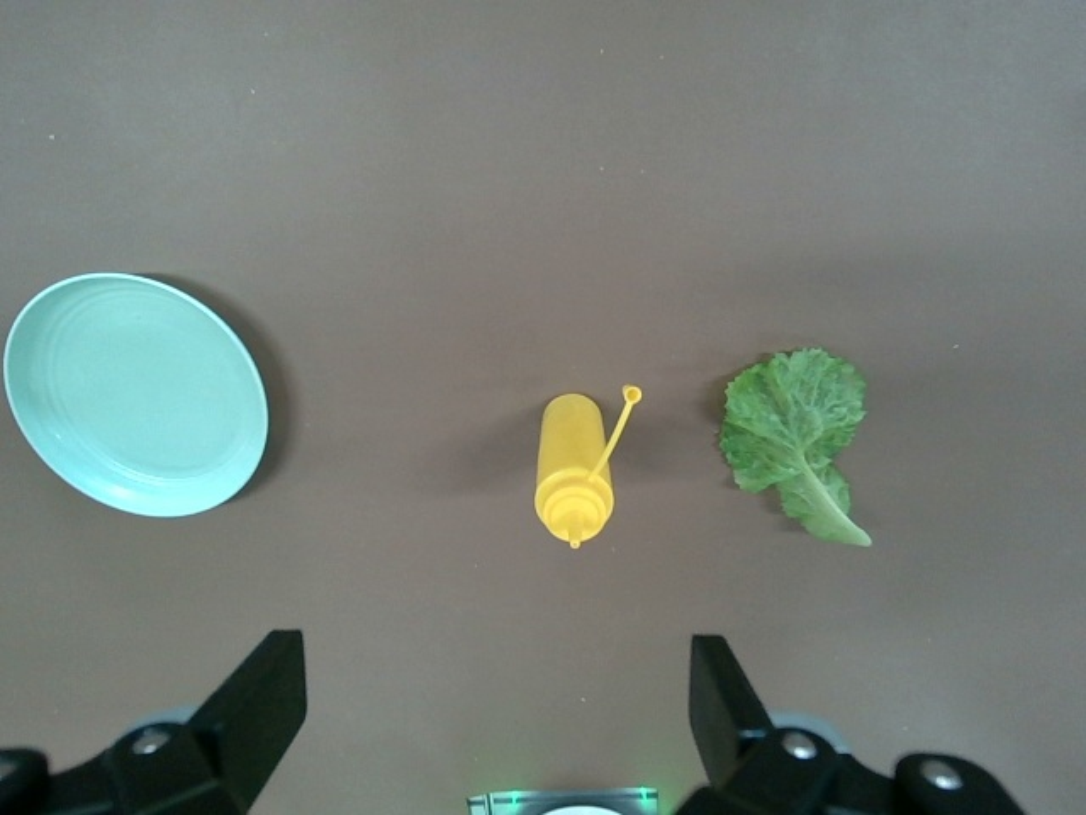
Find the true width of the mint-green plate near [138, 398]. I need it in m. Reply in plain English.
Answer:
Width-wise, the mint-green plate near [138, 398] comes in at 0.202 m.
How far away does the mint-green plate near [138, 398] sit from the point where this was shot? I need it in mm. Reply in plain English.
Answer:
The mint-green plate near [138, 398] appears at a camera distance of 518 mm.
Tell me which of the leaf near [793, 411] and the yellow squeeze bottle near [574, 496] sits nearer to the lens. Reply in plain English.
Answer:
From the camera's viewpoint, the closer of the leaf near [793, 411] and the yellow squeeze bottle near [574, 496] is the yellow squeeze bottle.
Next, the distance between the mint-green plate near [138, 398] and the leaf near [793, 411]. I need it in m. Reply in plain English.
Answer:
The real-world distance between the mint-green plate near [138, 398] and the leaf near [793, 411] is approximately 0.512 m.
